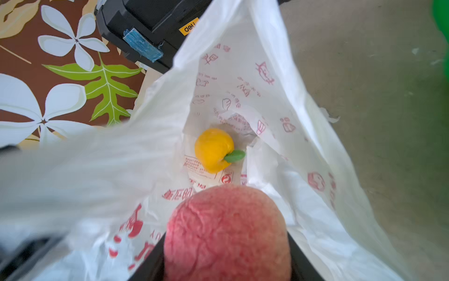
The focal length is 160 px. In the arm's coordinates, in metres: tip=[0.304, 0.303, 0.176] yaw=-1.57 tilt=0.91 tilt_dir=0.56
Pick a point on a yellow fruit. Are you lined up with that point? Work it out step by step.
Yellow fruit: at (214, 149)
Spot straight below the gripper: (287, 206)
Gap right in the image ≈ -0.084 m
Gap up in the image ≈ 0.074 m
Image right, in the arm's axes = (cos(yaw), sin(yaw)) = (cos(-1.57), sin(-1.57)) = (0.001, -1.000)
Image up, in the arm's axes = (-sin(yaw), cos(yaw)) = (1.000, 0.001)
Move = gap right · image right + gap up · image up = -0.084 · (0.001, -1.000) + 0.074 · (1.000, 0.001) = (0.074, 0.084) m
New position = tip + move = (0.304, 0.303) + (0.074, 0.084) = (0.378, 0.387) m
Length of the move = √(0.074² + 0.084²) = 0.112 m
Lined up (within 0.02 m)? 0.112 ≥ 0.02, so no
